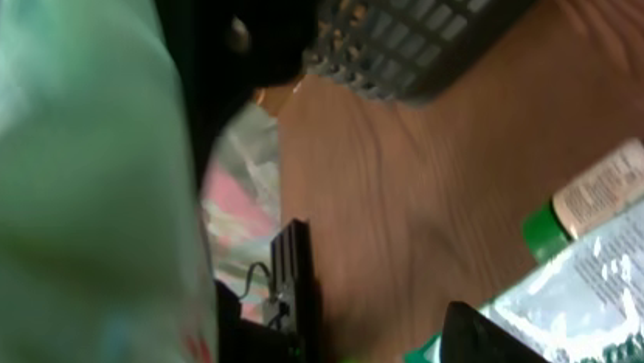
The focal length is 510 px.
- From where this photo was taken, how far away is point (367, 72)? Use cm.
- 53.5 cm or so.
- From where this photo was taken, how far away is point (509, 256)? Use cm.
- 40.8 cm or so.
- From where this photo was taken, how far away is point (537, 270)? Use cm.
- 30.3 cm or so.
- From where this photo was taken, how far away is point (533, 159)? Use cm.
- 43.0 cm or so.
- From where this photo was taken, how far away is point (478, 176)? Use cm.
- 47.3 cm or so.
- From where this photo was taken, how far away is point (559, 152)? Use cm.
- 41.2 cm or so.
